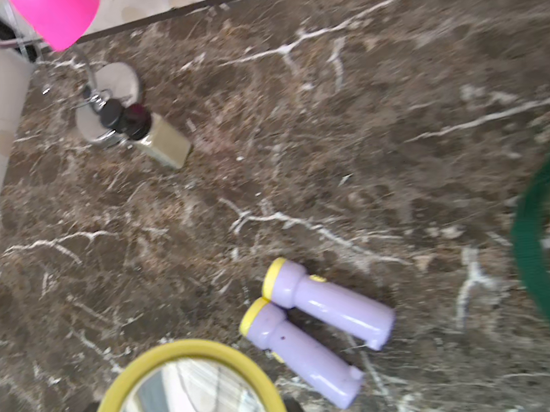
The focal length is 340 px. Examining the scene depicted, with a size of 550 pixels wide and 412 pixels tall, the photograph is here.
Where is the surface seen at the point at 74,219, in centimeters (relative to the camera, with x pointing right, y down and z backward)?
(-34.9, 2.0, -53.1)

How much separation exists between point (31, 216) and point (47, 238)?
0.07 meters

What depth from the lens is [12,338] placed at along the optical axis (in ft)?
1.67

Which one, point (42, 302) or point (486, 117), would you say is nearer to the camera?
point (486, 117)

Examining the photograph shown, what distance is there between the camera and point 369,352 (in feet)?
1.19

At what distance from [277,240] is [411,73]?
22.3cm

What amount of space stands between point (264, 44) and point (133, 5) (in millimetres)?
298

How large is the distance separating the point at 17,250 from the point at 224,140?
460 millimetres

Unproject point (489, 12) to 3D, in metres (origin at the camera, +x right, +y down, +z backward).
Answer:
(0.207, -0.181, -0.420)

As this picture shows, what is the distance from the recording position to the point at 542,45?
1.303 ft

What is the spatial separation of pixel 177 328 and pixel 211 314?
52 millimetres

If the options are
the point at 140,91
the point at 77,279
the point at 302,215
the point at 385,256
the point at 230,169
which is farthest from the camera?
the point at 140,91

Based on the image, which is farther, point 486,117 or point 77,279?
point 77,279

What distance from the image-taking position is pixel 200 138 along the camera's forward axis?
492 millimetres

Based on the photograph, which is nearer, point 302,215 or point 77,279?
point 302,215

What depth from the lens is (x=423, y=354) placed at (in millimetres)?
351

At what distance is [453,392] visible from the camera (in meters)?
0.34

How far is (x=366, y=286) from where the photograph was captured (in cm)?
38.0

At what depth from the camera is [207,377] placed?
82 mm

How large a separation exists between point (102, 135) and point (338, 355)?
1.538 ft

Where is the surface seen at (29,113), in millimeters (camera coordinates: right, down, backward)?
(-534, -193, -652)

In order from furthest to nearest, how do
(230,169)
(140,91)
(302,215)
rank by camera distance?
(140,91)
(230,169)
(302,215)

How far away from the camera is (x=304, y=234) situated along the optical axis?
0.41 m
